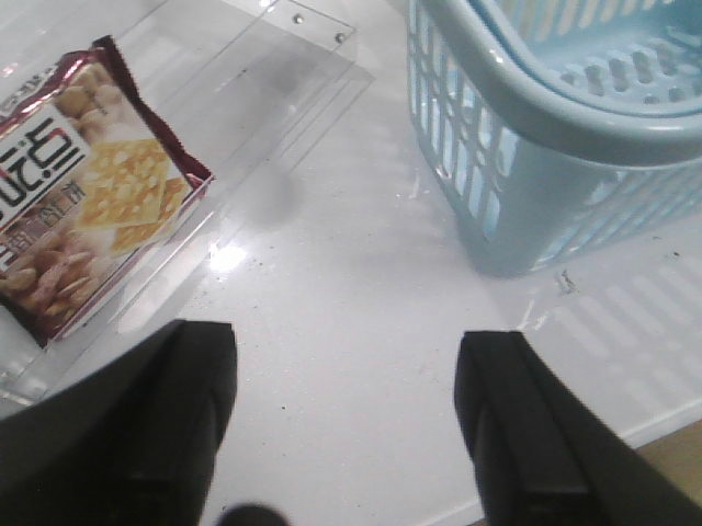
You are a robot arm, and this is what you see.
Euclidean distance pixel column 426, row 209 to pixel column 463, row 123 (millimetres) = 100
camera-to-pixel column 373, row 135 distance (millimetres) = 425
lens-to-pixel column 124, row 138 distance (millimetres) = 322
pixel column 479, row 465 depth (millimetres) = 95
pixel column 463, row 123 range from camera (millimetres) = 298
